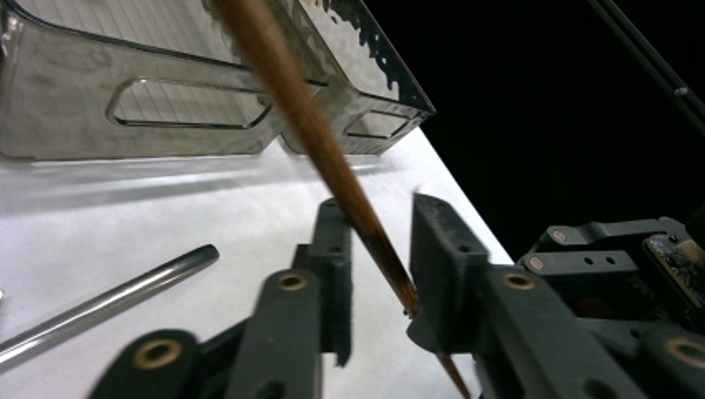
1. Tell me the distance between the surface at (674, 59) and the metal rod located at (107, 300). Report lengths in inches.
Just about 46.5in.
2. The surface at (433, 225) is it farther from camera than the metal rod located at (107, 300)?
no
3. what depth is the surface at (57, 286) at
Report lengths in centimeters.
I'd say 14.0cm.
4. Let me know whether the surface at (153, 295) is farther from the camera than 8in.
no
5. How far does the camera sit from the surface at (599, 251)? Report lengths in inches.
5.6in.
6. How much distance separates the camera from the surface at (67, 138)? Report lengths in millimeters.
Somewhere near 154mm.
